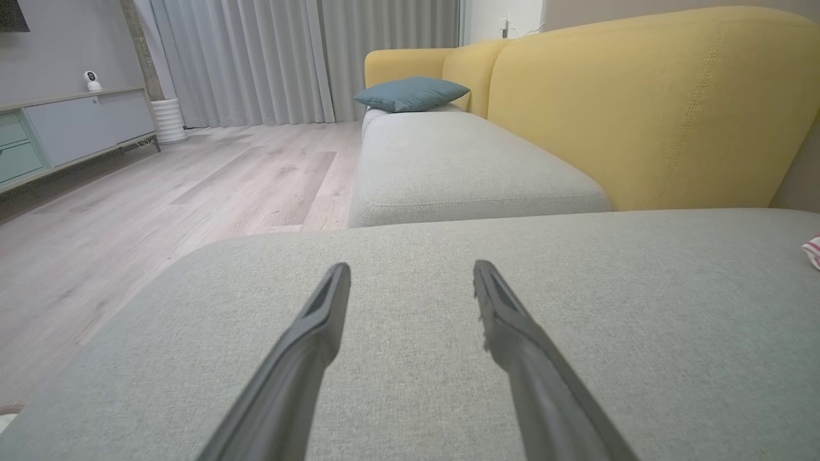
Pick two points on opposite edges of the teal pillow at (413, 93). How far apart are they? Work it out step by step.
Physical span ≈ 65.0 cm
Opposite edges: (354, 98), (469, 90)
Span in the image = √((469 - 354)² + (98 - 90)²) = 115 px
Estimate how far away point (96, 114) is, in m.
1.89
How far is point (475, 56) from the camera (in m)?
1.70
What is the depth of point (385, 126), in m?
1.20
